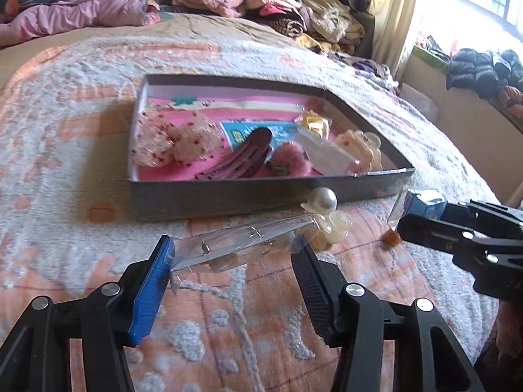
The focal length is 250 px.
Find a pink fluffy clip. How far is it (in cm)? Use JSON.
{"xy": [289, 160], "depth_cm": 22.1}
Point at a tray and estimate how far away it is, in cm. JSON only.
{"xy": [175, 197], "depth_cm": 17.1}
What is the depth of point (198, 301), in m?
0.142
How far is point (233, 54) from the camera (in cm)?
60.5
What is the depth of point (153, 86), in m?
0.325
